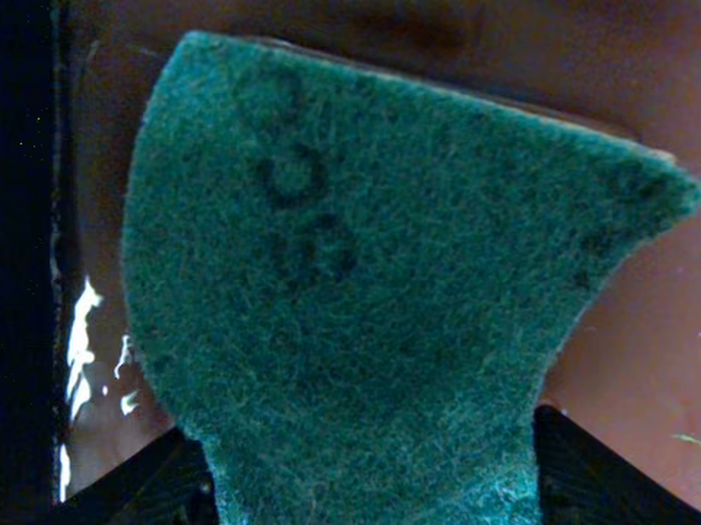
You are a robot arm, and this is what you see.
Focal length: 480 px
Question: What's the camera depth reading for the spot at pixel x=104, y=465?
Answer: 0.094 m

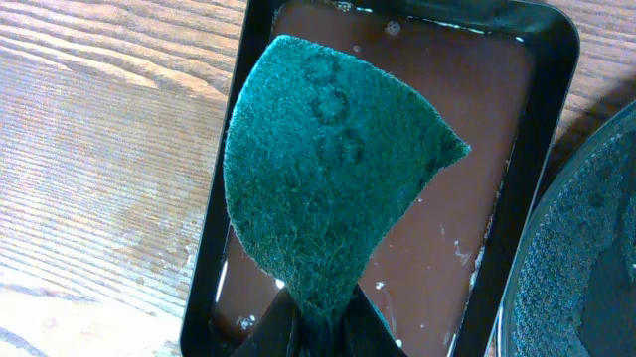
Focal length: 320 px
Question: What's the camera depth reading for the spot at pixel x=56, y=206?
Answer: 0.263 m

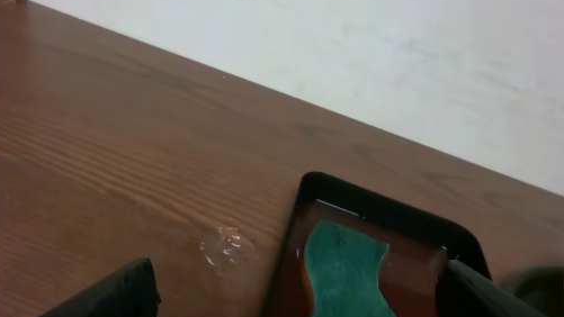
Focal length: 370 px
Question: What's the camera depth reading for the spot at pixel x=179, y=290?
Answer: 0.269 m

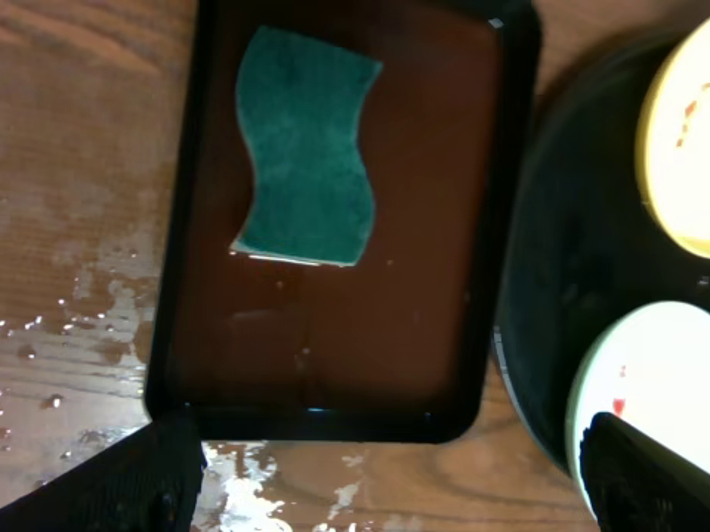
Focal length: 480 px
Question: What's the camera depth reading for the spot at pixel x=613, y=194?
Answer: 0.338 m

